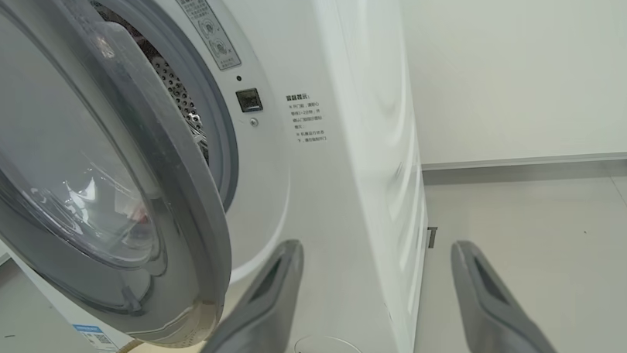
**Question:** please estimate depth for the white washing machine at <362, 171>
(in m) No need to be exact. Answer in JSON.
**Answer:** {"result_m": 0.36}

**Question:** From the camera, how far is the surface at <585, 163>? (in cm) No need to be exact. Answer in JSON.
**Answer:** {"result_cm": 89}

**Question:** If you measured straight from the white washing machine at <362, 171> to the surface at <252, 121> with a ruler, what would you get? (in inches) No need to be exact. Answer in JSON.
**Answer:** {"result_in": 4}

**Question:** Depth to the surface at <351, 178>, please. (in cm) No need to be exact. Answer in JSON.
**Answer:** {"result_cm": 35}

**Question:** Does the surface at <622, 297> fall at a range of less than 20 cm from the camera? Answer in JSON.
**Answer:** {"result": false}

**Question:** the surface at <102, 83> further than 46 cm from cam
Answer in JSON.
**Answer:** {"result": false}

